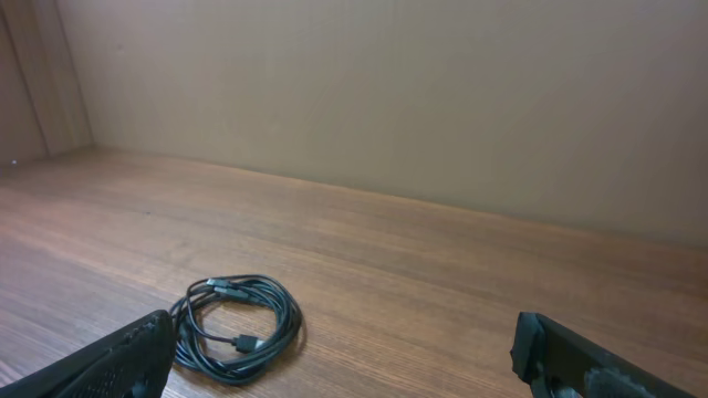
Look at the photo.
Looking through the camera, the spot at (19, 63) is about 796 millimeters away.
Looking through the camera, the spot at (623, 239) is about 515 millimeters away.
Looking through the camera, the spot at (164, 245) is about 494 millimeters away.
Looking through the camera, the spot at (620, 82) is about 472 millimeters away.
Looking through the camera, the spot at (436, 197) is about 639 millimeters away.
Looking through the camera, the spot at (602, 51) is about 467 millimeters away.
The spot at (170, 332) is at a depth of 93 millimeters.
